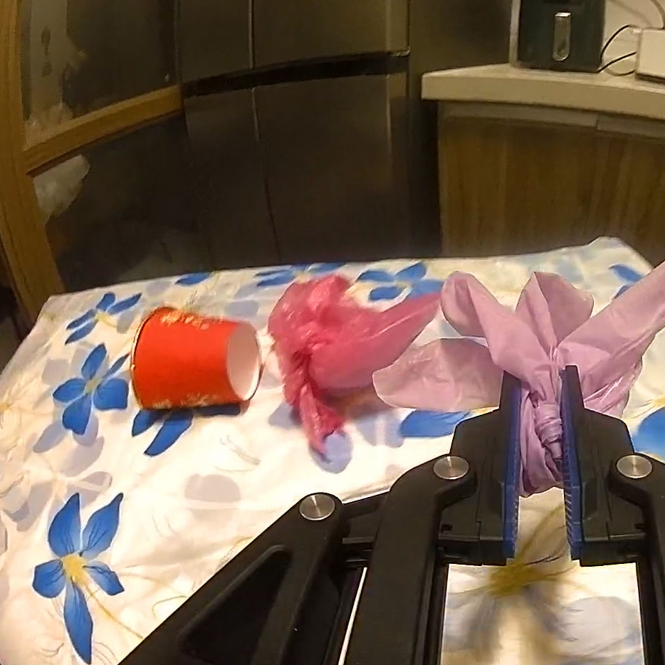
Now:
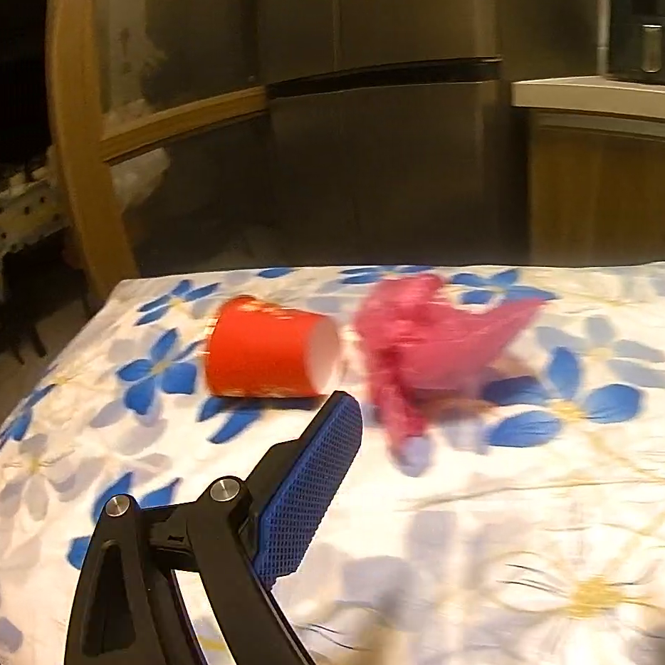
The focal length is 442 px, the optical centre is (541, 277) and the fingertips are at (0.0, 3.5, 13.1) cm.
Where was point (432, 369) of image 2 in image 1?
[342, 368]
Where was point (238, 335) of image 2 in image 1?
[161, 347]
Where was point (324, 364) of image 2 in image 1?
[244, 370]
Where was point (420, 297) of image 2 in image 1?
[327, 299]
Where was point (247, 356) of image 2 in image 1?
[172, 367]
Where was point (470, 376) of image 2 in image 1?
[379, 372]
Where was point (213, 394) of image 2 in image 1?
[143, 408]
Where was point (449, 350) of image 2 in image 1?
[357, 349]
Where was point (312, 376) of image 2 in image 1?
[234, 382]
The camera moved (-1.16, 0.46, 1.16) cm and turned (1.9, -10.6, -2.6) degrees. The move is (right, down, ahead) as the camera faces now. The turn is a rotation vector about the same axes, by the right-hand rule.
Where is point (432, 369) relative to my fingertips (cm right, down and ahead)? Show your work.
In image 1: (342, 368)
Lens distortion: too large to triangulate
Estimated depth ≈ 22.9 cm
Right of the camera ≈ -5.8 cm
Down from the camera ≈ 5.0 cm
Offset = (right, down, depth) − fingertips = (-5.8, 5.0, 22.9) − (0.0, 3.5, 13.1) = (-5.8, 1.5, 9.8) cm
If I closed now, would that point be between the fingertips? no
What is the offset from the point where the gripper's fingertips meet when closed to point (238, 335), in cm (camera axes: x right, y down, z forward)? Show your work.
In image 1: (161, 347)
Lens distortion: too large to triangulate
Estimated depth ≈ 23.0 cm
Right of the camera ≈ -19.2 cm
Down from the camera ≈ 3.7 cm
Offset = (right, down, depth) − fingertips = (-19.2, 3.7, 23.0) − (0.0, 3.5, 13.1) = (-19.2, 0.2, 9.9) cm
If I closed now, would that point be between the fingertips? no
